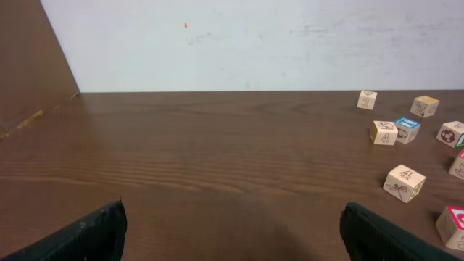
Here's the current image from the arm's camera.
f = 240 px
Horizontally speaking, is the dragonfly-marked cube at (x=404, y=180) right of the tool tip?
1: Yes 2: No
1
Find the gripper displacement, left-right and up-down in the camera view, that aligns it with the red-edged block at (x=450, y=222).
1: 0.219 m left, 0.114 m down 2: 0.219 m right, 0.114 m down 3: 0.219 m right, 0.114 m up 4: 0.219 m left, 0.114 m up
2
From where this photo was taken, how far away is the dragonfly-marked cube at (x=404, y=180)?
1: 0.609 m 2: 0.281 m
2
Is the red-edged block at (x=450, y=222) still farther away than 0.21 m along the line the tool tip is pointing?
1: Yes 2: No
2
